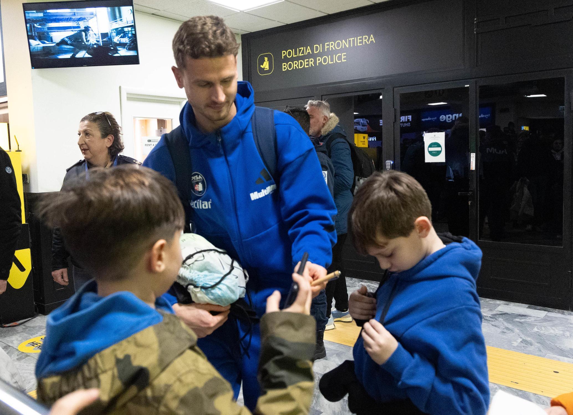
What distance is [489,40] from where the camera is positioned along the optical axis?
4.60 m

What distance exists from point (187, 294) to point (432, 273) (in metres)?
0.65

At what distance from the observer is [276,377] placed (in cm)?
81

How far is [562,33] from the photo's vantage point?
4211 mm

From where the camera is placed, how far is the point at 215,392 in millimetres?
765

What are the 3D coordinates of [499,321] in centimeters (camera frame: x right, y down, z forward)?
(180, 96, 407)

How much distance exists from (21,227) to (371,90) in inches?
149

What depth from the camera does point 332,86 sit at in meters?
5.76

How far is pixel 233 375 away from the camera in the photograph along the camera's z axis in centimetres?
141

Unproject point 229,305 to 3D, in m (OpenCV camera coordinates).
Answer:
(-0.16, 0.27, 1.32)

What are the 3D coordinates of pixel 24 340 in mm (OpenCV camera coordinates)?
(-2130, 1081, 3912)

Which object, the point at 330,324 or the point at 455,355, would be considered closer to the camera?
the point at 455,355

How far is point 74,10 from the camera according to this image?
4.39 m

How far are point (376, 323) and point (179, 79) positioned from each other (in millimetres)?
878

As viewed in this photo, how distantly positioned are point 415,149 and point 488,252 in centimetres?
131

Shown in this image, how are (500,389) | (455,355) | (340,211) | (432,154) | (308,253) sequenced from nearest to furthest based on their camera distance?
(455,355), (308,253), (500,389), (340,211), (432,154)

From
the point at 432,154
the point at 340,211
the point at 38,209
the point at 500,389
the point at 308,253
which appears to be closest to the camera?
the point at 38,209

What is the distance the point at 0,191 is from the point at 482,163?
13.6 ft

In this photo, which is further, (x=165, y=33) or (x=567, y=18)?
(x=165, y=33)

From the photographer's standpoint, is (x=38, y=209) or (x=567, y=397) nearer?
(x=38, y=209)

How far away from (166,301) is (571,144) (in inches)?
170

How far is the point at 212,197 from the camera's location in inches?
54.9

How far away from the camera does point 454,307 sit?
112 cm
